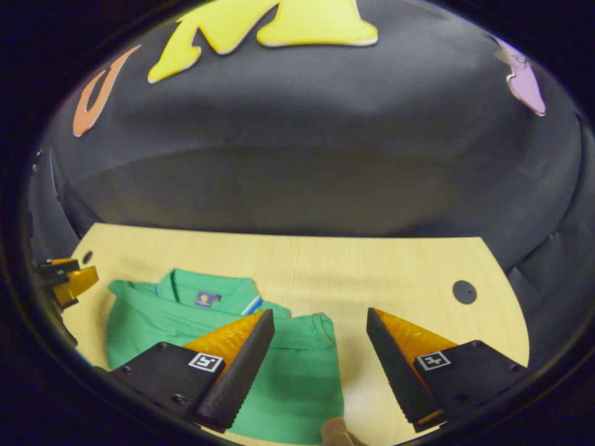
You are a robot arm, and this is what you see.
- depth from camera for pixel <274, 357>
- 182 mm
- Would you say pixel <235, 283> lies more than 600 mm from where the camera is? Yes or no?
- No
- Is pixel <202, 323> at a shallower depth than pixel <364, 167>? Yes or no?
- Yes
